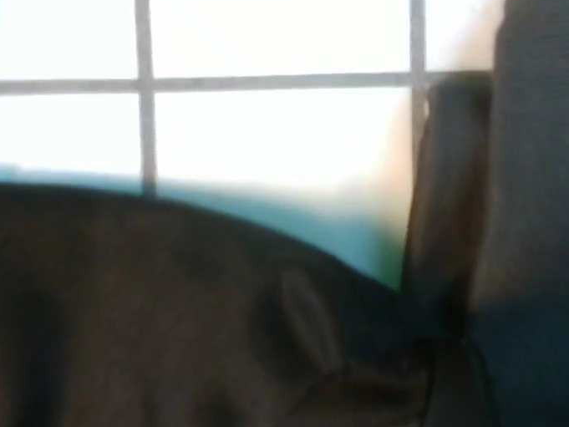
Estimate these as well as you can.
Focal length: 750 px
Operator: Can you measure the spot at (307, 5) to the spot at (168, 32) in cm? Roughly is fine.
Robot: 2 centimeters
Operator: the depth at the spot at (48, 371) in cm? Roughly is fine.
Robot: 13 centimeters
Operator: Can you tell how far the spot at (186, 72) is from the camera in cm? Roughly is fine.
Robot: 13 centimeters
